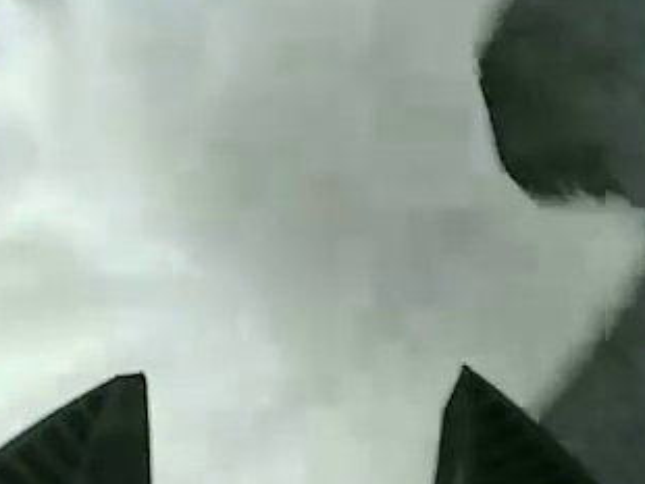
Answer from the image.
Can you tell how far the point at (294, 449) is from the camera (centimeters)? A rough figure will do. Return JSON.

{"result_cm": 25}

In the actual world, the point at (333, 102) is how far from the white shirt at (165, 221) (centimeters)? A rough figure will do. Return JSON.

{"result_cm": 5}

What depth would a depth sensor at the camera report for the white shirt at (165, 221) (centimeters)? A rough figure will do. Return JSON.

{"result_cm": 25}

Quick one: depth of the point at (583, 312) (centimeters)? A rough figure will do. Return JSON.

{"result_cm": 24}

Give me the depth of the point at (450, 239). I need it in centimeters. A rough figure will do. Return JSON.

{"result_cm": 25}

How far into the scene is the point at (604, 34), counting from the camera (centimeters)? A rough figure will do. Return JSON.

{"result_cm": 25}

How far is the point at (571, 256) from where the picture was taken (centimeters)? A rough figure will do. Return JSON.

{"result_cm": 24}

